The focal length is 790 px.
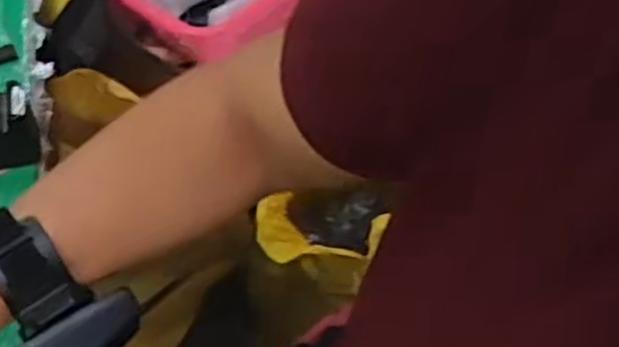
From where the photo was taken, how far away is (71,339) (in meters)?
0.384

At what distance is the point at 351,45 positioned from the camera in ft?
1.120

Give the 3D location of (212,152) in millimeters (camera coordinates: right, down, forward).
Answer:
(-49, -11, 401)

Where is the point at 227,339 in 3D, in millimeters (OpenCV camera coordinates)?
(-119, 236, 1135)

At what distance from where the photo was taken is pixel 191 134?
0.393 metres

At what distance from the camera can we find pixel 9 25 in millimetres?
639

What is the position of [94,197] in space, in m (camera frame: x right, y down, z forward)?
(-0.110, 0.013, 0.394)

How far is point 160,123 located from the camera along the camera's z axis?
1.273 feet

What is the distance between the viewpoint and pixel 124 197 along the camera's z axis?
398mm

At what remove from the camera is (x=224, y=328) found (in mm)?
1133

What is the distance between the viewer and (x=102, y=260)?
0.404 m

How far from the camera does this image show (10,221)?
386 mm
